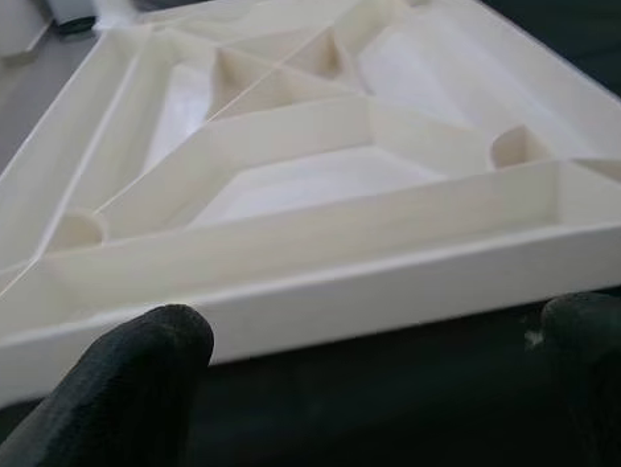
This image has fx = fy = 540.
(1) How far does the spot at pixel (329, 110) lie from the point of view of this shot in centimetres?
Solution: 33.4 centimetres
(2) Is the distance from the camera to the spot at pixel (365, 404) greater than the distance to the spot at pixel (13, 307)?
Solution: nope
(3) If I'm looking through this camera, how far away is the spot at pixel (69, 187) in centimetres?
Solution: 31.3 centimetres
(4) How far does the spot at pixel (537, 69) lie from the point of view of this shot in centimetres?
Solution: 32.6 centimetres
